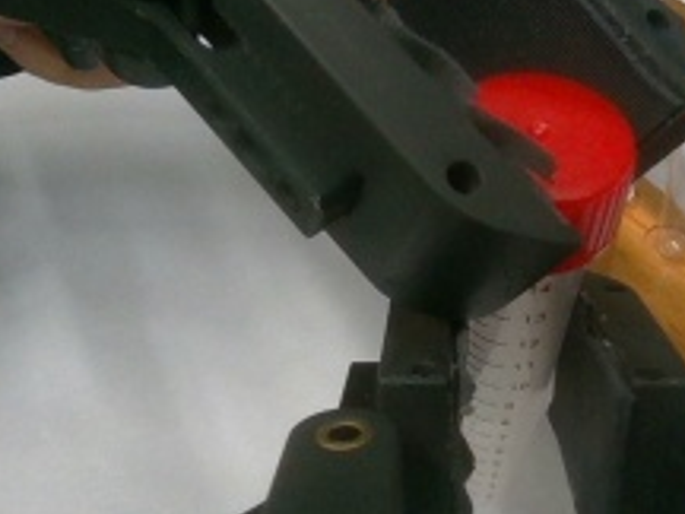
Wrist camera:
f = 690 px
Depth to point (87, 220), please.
about 11.8 in

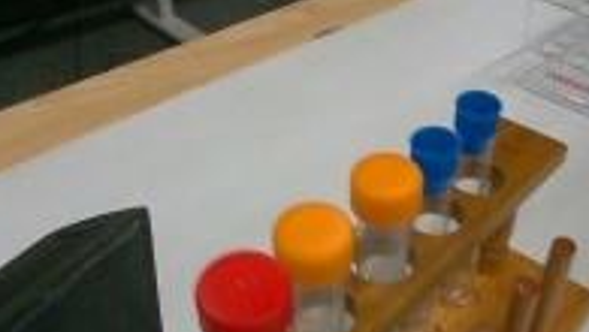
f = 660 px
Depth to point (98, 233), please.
about 3.2 in

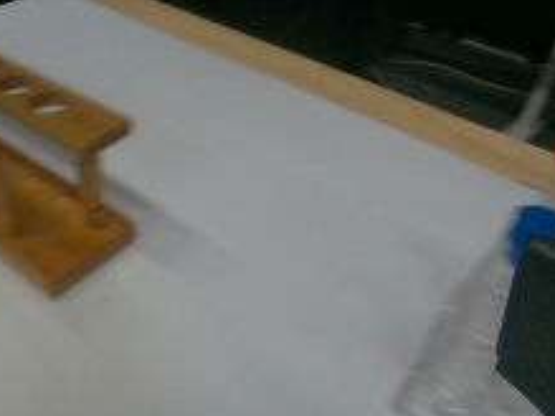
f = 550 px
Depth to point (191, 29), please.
about 25.1 in

